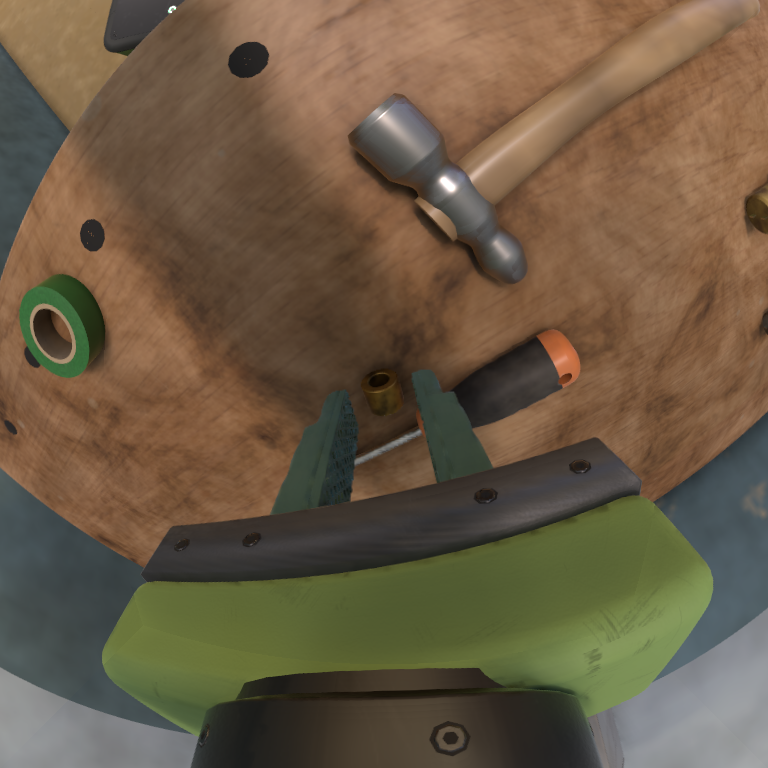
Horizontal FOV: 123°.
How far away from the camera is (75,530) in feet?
1.175

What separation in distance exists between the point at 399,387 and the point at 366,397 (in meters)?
0.019

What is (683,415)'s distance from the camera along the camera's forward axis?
263mm

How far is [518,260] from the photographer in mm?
148

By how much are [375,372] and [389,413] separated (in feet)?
0.081

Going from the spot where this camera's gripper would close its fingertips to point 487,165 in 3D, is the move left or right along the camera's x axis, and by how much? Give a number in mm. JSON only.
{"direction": "right", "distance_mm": 42}

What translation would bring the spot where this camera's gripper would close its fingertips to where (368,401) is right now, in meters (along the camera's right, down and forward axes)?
(-0.009, 0.000, 0.010)

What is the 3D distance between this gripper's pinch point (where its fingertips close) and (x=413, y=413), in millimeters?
44

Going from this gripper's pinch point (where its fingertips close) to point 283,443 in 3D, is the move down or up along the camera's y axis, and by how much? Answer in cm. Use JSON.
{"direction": "down", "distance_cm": 3.1}

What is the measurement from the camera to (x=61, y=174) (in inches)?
4.33

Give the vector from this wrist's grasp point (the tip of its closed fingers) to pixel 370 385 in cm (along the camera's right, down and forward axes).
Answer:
(-0.8, -0.8, 1.4)

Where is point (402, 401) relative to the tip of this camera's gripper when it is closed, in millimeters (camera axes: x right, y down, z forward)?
(10, 1, 14)

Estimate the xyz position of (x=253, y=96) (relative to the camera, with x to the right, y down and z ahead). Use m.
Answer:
(-0.057, -0.125, 0.112)

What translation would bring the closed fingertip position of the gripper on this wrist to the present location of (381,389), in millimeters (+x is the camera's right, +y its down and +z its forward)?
(-1, -6, 2)

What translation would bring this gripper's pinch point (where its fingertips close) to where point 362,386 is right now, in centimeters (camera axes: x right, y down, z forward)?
(-1.2, -0.8, 0.9)

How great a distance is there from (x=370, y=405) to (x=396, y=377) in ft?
0.070

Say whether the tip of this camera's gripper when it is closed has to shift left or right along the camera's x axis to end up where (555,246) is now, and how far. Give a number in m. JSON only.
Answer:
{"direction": "right", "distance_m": 0.091}

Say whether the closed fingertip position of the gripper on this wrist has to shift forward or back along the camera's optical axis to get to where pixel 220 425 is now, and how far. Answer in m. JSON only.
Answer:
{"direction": "forward", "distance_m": 0.033}

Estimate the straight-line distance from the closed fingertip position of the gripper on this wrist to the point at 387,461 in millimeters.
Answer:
79

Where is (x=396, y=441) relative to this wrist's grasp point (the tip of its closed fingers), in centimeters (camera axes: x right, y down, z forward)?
(0.8, 2.7, 3.5)
